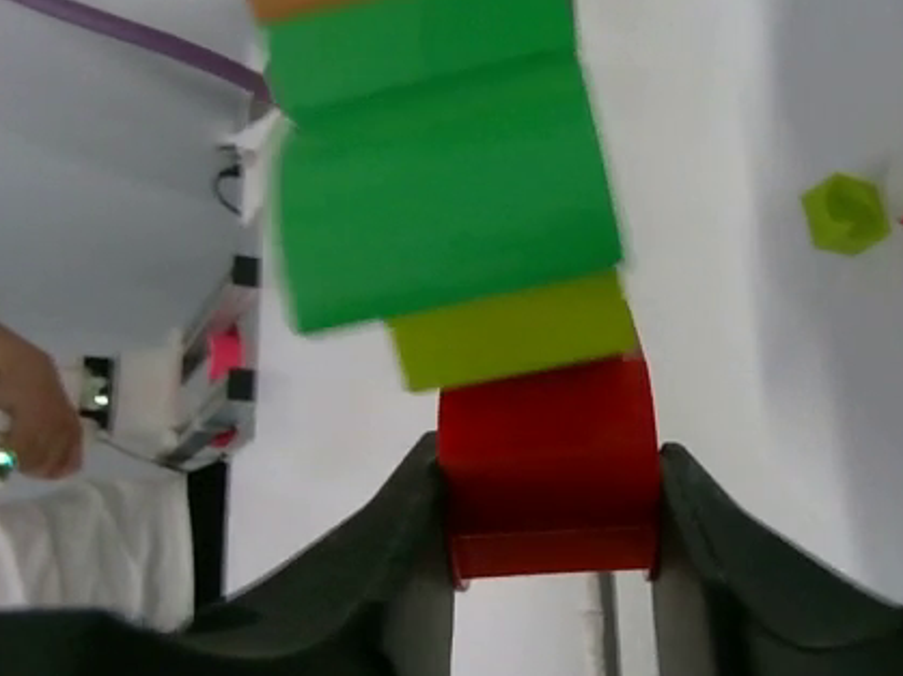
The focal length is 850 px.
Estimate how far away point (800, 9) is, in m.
0.249
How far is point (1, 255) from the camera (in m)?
1.487
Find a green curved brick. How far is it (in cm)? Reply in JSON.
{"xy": [449, 192], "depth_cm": 7.7}
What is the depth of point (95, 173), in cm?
132.8
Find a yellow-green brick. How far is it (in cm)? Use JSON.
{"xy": [572, 321], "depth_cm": 10.8}
